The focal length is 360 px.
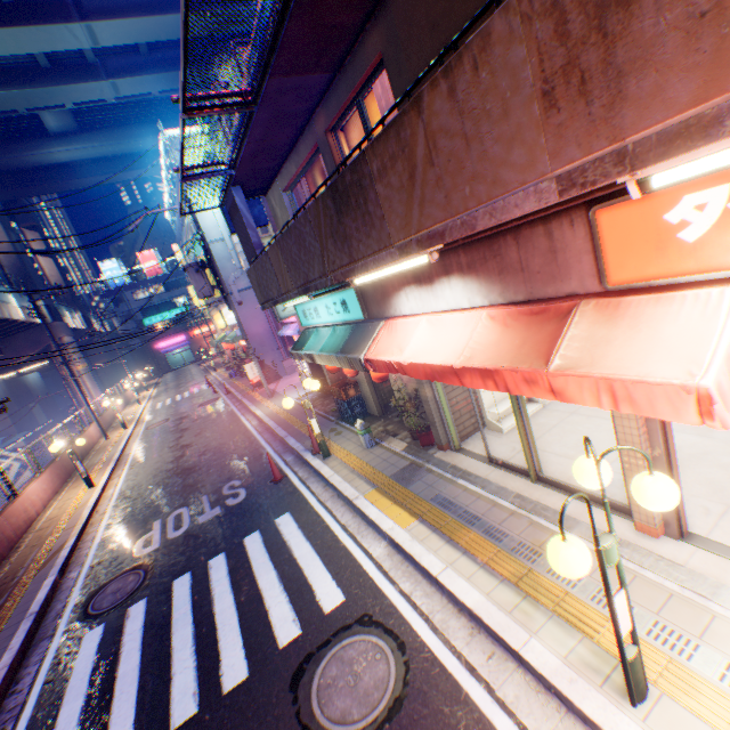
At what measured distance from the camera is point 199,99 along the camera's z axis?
5535mm

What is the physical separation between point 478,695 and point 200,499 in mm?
8958

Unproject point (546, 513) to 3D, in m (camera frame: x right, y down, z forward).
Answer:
(2.70, 2.21, 5.41)

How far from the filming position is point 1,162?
3303 cm

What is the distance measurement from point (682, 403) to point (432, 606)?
156 inches

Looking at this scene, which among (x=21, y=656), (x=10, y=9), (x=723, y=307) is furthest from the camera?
(x=10, y=9)

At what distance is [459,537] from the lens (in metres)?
5.57

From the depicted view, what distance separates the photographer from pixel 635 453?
4234 mm

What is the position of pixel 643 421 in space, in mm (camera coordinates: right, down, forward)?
(3176, 643, 4156)

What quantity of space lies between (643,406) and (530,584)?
9.37 feet

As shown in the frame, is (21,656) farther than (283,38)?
Yes

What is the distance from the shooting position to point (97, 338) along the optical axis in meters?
45.2

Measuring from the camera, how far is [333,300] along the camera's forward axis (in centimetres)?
881

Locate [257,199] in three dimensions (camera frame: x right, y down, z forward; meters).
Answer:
(-3.17, -4.88, 10.73)

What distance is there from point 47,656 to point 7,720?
3.52 ft

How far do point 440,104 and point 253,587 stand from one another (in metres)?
7.32

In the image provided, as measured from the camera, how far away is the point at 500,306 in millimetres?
4668

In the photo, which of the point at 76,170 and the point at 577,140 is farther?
the point at 76,170

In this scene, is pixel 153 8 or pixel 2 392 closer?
pixel 153 8

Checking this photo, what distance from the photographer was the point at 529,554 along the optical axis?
16.0 ft

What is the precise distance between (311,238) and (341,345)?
9.88 feet

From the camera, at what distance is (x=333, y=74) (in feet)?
19.3

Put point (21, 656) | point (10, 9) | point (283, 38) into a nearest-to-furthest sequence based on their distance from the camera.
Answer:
1. point (283, 38)
2. point (21, 656)
3. point (10, 9)
